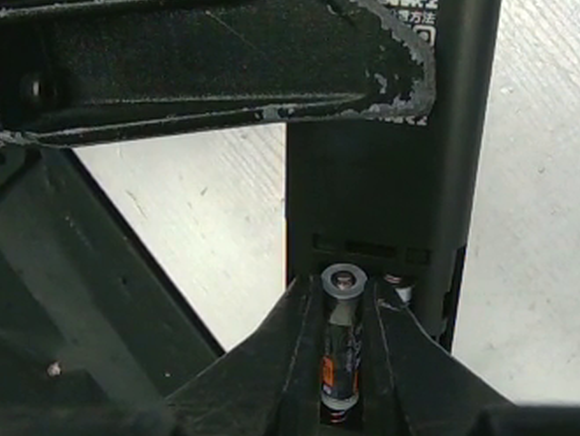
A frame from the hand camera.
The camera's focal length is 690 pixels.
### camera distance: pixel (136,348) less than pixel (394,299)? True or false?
false

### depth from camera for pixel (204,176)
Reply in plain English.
Along the camera's viewing axis, pixel (204,176) is 33.7cm out.

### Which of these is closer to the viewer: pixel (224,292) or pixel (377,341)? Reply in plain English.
Comparing pixel (224,292) with pixel (377,341), the nearer to the camera is pixel (377,341).

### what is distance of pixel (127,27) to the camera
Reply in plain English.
In this image, the depth of pixel (127,27) is roughly 12.6cm.

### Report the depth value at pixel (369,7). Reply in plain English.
As far as I can tell, pixel (369,7) is 11.5cm from the camera.

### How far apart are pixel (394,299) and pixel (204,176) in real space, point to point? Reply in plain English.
The vector from pixel (394,299) to pixel (204,176) has a length of 22.2cm.

